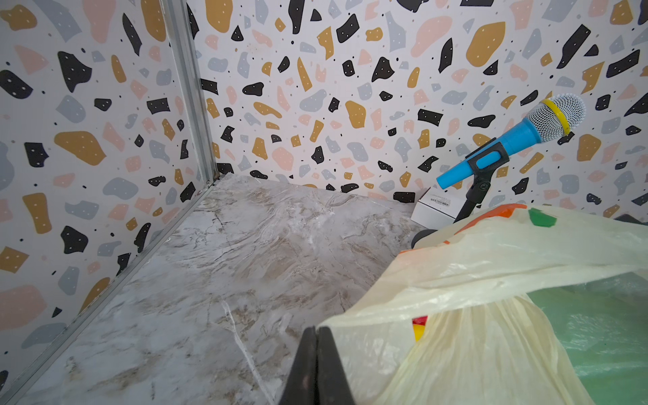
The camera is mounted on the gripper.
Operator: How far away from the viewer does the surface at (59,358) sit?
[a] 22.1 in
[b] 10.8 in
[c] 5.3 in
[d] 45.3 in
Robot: b
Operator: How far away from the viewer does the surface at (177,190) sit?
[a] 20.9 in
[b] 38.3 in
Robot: a
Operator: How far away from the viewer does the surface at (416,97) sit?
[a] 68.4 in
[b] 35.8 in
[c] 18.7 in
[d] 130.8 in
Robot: c
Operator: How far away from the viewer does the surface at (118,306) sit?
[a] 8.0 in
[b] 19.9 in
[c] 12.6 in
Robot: c
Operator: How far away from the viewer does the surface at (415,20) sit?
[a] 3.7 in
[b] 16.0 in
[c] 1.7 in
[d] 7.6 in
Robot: b
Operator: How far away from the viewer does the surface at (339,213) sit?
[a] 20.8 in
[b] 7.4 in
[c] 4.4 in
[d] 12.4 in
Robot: a
